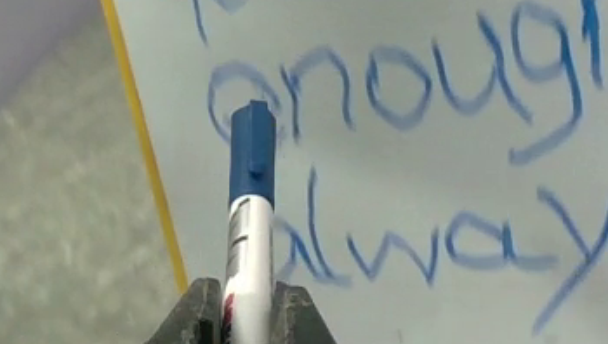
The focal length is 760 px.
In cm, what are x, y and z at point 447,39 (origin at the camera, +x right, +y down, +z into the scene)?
(5.3, -4.9, 28.5)

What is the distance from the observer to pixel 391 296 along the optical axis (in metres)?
0.324

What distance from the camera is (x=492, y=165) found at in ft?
0.951

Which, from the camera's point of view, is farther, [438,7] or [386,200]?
[386,200]

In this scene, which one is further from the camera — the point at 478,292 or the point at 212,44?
the point at 212,44

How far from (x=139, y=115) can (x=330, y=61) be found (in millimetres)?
103

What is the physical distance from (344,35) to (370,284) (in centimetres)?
10.6

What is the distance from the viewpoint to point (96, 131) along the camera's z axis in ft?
2.079

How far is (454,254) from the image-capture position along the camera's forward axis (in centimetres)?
30.6

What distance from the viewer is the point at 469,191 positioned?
0.972ft

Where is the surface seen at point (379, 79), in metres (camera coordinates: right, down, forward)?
(0.030, -0.036, 0.301)

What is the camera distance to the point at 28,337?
50.8 centimetres

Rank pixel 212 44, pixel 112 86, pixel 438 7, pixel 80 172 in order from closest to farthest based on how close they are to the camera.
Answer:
pixel 438 7 → pixel 212 44 → pixel 80 172 → pixel 112 86

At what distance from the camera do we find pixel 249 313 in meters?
0.137

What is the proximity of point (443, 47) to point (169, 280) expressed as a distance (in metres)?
0.266

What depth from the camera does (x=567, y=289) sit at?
28.8 cm

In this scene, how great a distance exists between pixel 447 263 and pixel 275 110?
0.097 meters

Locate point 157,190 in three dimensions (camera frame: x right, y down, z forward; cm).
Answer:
(-7.2, 0.9, 36.5)

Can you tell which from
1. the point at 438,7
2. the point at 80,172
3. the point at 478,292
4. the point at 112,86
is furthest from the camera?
the point at 112,86

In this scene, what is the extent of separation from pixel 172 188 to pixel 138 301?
0.149m

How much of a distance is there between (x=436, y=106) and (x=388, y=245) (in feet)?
0.208

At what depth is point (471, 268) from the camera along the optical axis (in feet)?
0.997

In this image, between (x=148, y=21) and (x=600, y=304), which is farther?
(x=148, y=21)
